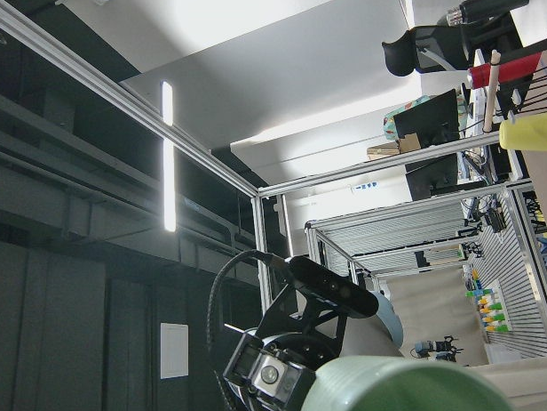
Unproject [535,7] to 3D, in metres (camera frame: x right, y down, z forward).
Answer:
(0.767, -0.578, 1.187)

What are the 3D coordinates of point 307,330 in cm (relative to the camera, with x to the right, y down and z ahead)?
(3.0, 10.8, 35.4)

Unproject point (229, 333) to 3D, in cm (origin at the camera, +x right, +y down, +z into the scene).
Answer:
(-2.8, 8.0, 25.8)

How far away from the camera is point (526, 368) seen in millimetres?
1542

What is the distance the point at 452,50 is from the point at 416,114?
999 millimetres

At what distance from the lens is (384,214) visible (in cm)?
210.1

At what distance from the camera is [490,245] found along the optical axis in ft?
7.96

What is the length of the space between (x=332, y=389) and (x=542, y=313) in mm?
1840

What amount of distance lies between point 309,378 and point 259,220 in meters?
1.33

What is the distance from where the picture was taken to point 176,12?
10.151ft

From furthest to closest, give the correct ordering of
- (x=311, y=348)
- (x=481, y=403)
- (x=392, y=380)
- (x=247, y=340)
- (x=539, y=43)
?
(x=539, y=43), (x=311, y=348), (x=247, y=340), (x=392, y=380), (x=481, y=403)

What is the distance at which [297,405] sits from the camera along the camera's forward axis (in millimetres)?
200

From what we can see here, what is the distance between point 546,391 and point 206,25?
3115mm

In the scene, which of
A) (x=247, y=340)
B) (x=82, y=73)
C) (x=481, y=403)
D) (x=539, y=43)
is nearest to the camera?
(x=481, y=403)

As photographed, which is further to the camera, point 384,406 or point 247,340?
point 247,340

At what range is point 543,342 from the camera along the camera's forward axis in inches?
67.94

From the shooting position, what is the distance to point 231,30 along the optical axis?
10.782ft

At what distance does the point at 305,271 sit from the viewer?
1.127ft

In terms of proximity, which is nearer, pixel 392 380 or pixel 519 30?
pixel 392 380

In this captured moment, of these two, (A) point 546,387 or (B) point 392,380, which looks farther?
(A) point 546,387

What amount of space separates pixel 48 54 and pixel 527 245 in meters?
1.79

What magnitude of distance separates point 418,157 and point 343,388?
1.34 metres

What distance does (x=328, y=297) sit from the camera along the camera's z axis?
0.34 m
